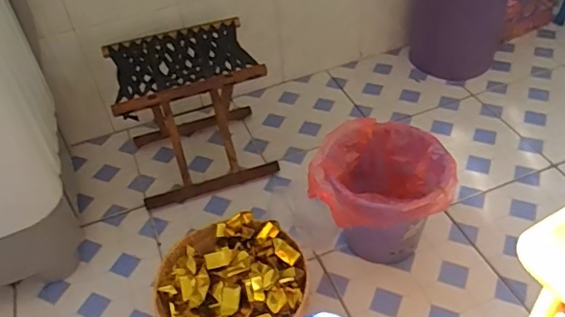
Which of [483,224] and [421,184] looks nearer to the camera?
[421,184]

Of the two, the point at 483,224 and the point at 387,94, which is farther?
the point at 387,94

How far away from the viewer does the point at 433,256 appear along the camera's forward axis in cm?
107.0

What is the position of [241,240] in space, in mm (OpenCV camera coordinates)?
(-82, 163, 1028)

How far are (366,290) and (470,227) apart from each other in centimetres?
28.0

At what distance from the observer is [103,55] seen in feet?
3.978

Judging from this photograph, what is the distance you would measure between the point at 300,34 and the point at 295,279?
804mm

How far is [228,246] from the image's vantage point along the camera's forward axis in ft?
3.305

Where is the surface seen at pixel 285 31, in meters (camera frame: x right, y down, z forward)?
(0.008, -0.362, 1.467)

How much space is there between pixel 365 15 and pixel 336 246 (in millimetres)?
750

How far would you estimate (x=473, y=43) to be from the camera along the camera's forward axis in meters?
1.532

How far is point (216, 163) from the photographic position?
1.335m

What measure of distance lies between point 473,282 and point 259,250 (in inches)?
16.73

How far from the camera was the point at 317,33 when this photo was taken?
150.5 cm

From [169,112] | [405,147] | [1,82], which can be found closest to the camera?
[1,82]

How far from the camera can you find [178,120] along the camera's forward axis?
1400 millimetres

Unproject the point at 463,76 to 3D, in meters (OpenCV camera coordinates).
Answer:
(0.555, -0.251, 1.587)

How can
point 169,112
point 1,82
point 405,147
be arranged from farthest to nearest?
point 169,112, point 405,147, point 1,82

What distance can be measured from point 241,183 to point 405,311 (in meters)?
0.493

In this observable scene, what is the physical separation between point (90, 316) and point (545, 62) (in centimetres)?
140.6

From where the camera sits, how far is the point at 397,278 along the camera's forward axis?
40.99 inches

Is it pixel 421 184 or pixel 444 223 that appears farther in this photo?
pixel 444 223

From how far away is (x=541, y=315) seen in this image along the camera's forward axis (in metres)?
0.516
